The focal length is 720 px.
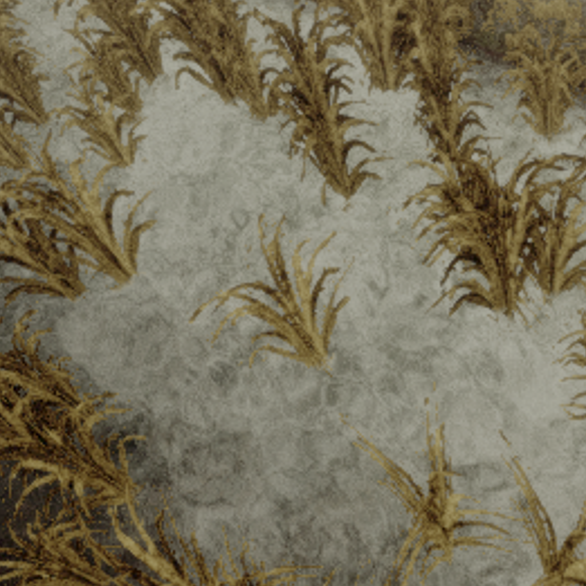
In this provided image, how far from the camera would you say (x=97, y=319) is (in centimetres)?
673

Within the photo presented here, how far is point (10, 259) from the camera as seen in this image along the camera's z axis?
616 centimetres

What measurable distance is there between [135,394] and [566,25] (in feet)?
16.8

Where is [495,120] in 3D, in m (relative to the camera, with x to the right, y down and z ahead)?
(1.98, -1.69, 6.65)

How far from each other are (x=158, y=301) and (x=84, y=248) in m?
0.80

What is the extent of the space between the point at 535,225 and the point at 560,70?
4.81ft

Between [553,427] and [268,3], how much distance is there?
19.1 ft

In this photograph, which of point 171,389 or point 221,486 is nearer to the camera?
point 221,486

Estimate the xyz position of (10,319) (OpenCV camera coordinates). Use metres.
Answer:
(-2.40, 0.17, 6.97)

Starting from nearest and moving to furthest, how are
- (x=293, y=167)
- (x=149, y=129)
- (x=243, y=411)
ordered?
(x=243, y=411) → (x=293, y=167) → (x=149, y=129)

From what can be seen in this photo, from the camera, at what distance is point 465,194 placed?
5102 millimetres

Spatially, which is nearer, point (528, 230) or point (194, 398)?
point (528, 230)

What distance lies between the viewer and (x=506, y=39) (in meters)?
6.53

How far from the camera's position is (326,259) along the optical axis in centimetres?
642

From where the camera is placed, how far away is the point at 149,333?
6511 millimetres

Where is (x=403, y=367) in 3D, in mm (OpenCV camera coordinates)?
(896, 561, 5742)

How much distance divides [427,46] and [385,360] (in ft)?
8.80

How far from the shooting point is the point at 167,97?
7.95 meters

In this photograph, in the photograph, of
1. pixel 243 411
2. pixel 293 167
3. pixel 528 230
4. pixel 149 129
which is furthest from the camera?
pixel 149 129

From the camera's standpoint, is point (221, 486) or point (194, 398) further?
point (194, 398)

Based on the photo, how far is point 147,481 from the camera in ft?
19.2

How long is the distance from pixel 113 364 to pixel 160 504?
4.21 feet

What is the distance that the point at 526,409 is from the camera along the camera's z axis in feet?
17.4
